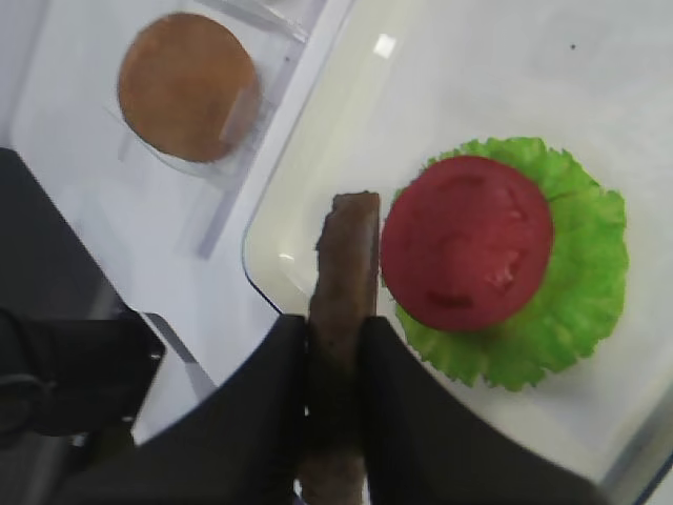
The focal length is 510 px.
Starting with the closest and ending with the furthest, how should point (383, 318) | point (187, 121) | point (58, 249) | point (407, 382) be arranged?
point (407, 382), point (383, 318), point (187, 121), point (58, 249)

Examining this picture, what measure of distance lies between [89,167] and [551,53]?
0.466 metres

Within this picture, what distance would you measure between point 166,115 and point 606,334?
28.1 centimetres

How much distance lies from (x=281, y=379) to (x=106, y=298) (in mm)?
466

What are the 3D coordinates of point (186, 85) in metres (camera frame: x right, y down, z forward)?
(-0.100, -0.098, 0.337)

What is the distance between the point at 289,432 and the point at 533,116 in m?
0.219

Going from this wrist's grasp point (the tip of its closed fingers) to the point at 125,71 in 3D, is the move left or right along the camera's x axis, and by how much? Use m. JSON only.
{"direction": "left", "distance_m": 0.129}

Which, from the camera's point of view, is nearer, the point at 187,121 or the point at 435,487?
the point at 435,487

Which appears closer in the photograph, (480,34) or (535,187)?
(535,187)

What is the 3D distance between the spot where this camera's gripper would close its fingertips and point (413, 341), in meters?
0.143

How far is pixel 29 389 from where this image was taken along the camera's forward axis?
0.381 meters

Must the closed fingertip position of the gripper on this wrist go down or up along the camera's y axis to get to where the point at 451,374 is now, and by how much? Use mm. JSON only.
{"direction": "down", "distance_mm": 40}

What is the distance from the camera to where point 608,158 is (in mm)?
235

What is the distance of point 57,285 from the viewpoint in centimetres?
56.6

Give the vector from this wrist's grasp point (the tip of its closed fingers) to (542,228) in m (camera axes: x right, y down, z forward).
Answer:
(0.089, -0.029, 0.104)

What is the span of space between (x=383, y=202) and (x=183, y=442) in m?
0.251

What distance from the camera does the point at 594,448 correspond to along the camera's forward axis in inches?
8.81

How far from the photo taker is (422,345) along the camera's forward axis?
254 millimetres

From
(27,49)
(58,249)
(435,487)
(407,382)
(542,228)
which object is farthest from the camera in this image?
(27,49)

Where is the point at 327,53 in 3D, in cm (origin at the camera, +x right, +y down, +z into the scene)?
(-0.7, -11.3, 31.6)

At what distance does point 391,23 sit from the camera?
0.318 metres

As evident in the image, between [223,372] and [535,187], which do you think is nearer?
[535,187]

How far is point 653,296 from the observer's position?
0.713ft

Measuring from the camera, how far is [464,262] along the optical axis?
241 millimetres

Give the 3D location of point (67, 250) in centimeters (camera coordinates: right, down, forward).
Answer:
(-29.3, 1.5, 55.8)

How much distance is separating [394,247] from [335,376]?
158 mm

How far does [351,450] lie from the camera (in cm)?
10.6
